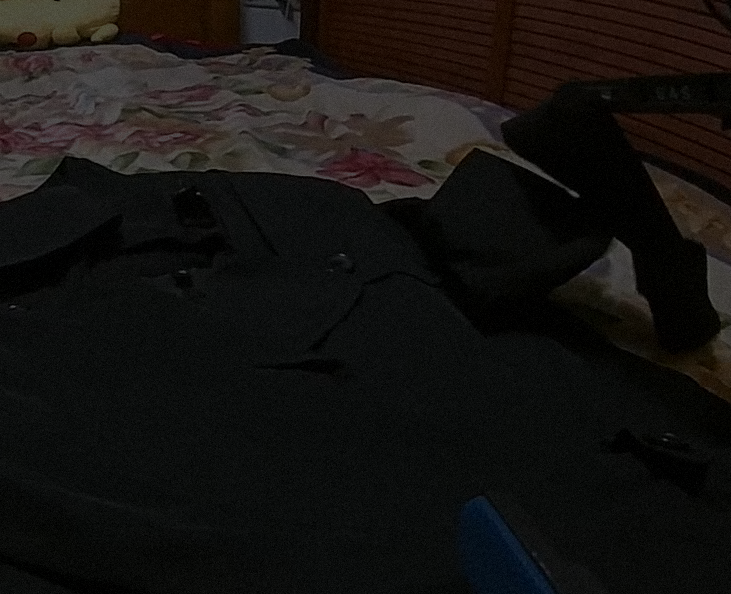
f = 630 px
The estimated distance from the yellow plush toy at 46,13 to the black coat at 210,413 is 54.6 inches.
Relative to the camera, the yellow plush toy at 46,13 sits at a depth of 49.1 inches.
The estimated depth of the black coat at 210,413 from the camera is 10.6 inches.
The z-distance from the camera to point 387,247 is 17.3 inches.
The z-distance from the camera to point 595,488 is 10.5 inches.
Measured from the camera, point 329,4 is 60.2 inches away.
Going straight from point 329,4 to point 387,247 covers 51.6 inches.
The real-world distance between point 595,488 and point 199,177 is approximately 14.2 inches.
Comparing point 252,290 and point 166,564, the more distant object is point 252,290.
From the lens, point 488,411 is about 12.4 inches away.
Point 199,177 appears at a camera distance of 18.6 inches.
